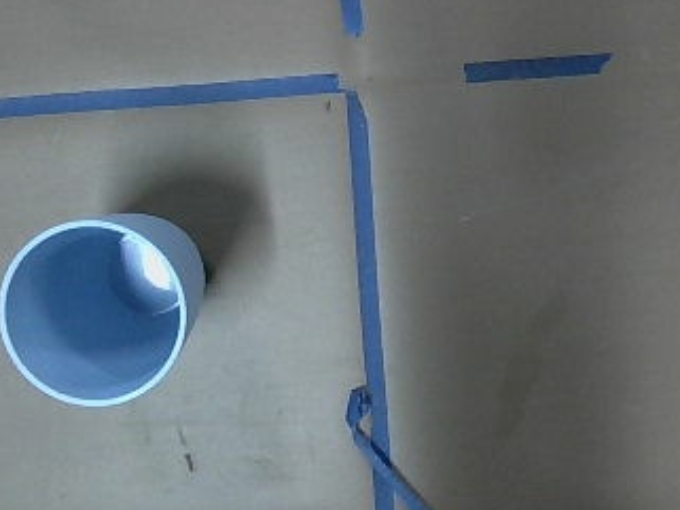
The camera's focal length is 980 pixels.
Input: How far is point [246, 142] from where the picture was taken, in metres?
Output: roughly 0.501 m
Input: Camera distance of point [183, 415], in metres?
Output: roughly 0.529 m
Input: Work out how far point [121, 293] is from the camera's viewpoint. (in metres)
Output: roughly 0.516 m
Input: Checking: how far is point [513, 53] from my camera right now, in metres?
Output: roughly 0.486 m
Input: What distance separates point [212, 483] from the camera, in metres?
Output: roughly 0.535 m
